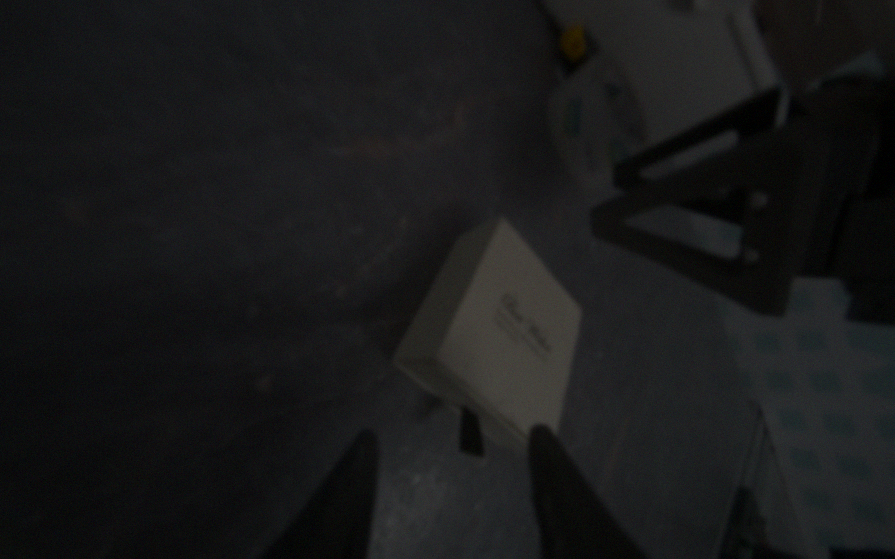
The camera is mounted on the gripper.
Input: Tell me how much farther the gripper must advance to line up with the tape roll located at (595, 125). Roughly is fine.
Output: Looking down the gripper's axis, the fingertips are behind the tape roll located at (595, 125) by 9in.
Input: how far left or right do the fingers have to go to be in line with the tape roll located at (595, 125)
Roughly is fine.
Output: Laterally, the tape roll located at (595, 125) lies away from the gripper tips by 5in to the right.
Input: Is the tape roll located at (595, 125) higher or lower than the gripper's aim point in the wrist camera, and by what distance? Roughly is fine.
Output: Seen from the wrist camera, the tape roll located at (595, 125) sits off the gripper axis vertically, at 3in up.
